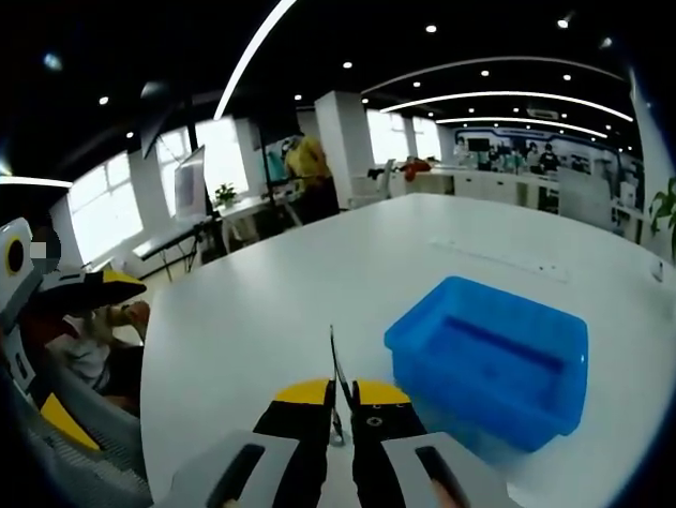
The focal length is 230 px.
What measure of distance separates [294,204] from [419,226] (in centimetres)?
180.9

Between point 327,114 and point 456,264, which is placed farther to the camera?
point 327,114

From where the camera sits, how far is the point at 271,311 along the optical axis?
31.1 centimetres

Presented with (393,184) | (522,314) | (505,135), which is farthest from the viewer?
(505,135)

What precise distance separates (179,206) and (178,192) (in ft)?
0.192

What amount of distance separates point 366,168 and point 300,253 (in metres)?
4.077

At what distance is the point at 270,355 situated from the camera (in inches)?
8.91

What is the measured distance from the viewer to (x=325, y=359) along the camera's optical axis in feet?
0.697

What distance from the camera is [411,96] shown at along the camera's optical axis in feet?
13.473

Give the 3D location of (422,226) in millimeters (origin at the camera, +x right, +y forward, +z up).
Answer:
(220, 560, 73)

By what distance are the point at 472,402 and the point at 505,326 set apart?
10.3 cm

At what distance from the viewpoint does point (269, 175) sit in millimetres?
1641

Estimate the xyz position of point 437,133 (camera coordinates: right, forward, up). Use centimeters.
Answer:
(278.6, 533.1, 346.9)

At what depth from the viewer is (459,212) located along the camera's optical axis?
65.2 cm

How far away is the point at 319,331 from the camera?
255 millimetres

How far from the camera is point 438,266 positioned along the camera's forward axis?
1.162 feet

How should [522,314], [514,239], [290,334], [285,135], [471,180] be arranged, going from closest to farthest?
[522,314] → [290,334] → [514,239] → [285,135] → [471,180]

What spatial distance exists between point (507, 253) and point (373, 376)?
359mm

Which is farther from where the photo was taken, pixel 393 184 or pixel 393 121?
pixel 393 121

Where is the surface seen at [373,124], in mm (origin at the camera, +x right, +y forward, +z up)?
(839, 4811, 3143)

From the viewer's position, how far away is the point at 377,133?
4.923 m

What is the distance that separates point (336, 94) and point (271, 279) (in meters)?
4.154
